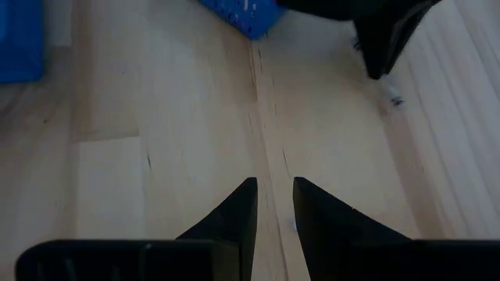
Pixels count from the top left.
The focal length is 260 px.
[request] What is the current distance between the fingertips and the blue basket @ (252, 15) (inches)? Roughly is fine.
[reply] 6
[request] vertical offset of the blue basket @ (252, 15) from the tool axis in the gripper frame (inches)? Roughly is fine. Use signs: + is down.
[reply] -3
